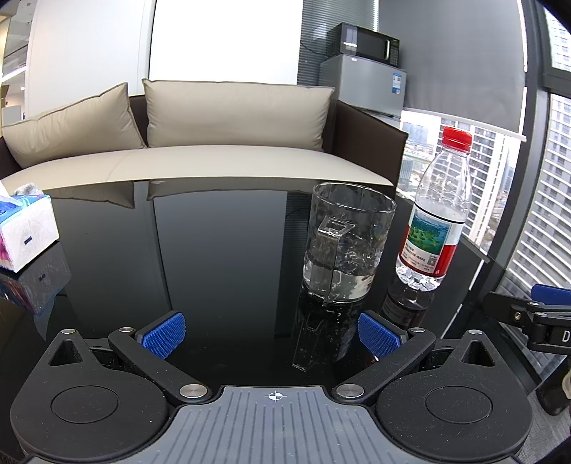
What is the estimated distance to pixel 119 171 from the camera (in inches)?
32.51

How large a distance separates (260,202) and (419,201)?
308 mm

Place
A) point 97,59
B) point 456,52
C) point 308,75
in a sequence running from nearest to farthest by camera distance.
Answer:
point 456,52 < point 97,59 < point 308,75

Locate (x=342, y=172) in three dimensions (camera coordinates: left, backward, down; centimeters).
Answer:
(-26.8, -102.4, -30.9)

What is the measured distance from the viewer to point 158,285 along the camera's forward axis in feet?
0.901

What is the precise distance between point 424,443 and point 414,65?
6.903 ft

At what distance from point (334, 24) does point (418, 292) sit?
2.361 m

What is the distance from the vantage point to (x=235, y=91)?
1.207m

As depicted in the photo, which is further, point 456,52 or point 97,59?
point 97,59

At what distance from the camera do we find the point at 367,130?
1.135 meters

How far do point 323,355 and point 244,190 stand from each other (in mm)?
430

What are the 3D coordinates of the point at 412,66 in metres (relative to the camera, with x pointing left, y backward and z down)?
(-0.968, -1.398, -1.300)

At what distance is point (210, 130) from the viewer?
127.6 cm

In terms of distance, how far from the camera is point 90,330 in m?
0.204

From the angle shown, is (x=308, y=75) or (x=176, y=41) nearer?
(x=176, y=41)

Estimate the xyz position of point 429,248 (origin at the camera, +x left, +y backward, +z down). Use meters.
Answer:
(-0.169, -0.263, -0.001)

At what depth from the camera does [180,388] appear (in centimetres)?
6.3

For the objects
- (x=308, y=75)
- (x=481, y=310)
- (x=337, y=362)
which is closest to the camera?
(x=337, y=362)

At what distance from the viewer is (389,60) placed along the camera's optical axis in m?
1.448

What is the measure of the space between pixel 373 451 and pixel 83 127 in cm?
160.1

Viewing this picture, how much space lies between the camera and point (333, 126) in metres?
1.511

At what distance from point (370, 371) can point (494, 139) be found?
155.5 cm
